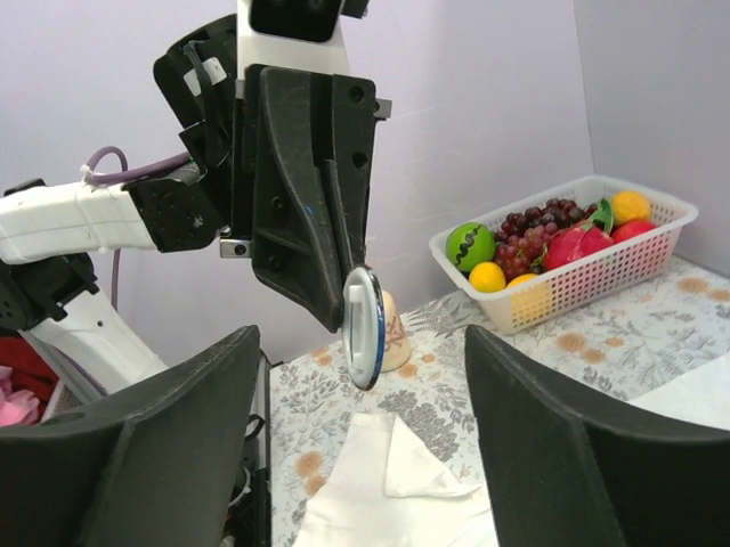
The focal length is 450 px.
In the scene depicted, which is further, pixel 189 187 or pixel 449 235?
pixel 449 235

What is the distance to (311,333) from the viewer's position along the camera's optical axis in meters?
0.90

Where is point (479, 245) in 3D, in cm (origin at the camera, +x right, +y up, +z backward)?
(18.3, 5.3, -71.8)

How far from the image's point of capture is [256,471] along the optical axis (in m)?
0.61

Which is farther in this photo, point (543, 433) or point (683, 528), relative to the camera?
point (543, 433)

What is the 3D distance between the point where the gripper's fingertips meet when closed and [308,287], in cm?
5.5

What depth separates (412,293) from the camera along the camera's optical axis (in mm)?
911

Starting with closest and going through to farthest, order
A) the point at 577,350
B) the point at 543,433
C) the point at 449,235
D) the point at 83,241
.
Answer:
the point at 543,433 < the point at 83,241 < the point at 577,350 < the point at 449,235

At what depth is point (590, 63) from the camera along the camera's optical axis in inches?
30.09

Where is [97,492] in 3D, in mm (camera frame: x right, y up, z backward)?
(-37, -29, -61)

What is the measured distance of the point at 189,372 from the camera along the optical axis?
100 mm

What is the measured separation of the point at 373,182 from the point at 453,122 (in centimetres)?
17.5

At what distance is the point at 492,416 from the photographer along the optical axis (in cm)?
11.7

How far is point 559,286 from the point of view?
637mm

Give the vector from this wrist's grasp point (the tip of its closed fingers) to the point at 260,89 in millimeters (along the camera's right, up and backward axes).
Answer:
(-45, 104, -50)

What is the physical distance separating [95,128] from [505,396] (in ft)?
2.54

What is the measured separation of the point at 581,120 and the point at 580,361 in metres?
0.48

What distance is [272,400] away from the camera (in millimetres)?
758

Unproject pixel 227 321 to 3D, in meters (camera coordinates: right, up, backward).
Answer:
(-0.264, -0.083, -0.856)

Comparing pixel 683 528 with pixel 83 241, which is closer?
pixel 683 528

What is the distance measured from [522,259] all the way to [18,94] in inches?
31.31

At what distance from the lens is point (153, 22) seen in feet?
2.10

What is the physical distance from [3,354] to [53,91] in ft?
1.62

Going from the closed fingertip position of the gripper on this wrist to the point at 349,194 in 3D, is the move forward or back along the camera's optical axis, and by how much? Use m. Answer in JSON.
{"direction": "forward", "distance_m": 0.047}

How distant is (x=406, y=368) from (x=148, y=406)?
0.65m

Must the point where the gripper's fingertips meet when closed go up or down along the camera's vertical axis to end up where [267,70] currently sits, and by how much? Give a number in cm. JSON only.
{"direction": "up", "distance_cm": 11.1}

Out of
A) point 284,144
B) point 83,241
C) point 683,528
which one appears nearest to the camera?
point 683,528
